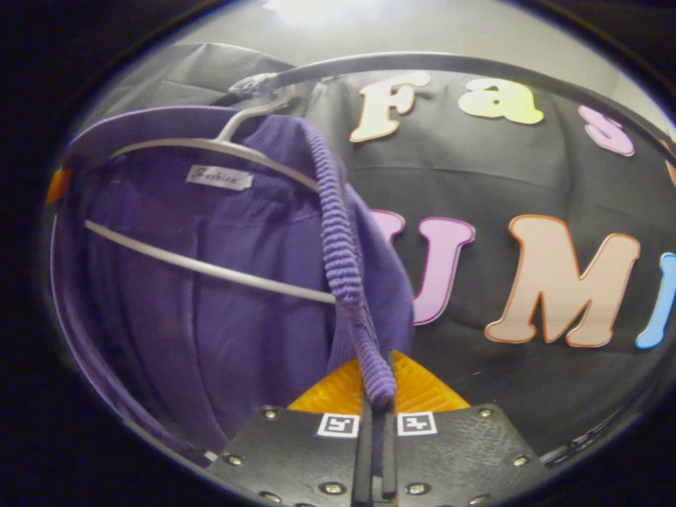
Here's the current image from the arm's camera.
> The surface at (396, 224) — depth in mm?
511 millimeters
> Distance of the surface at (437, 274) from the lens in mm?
441 millimeters
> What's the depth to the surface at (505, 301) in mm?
347 millimeters
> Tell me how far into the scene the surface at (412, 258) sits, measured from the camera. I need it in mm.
483 millimeters
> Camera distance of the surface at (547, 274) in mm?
289 millimeters
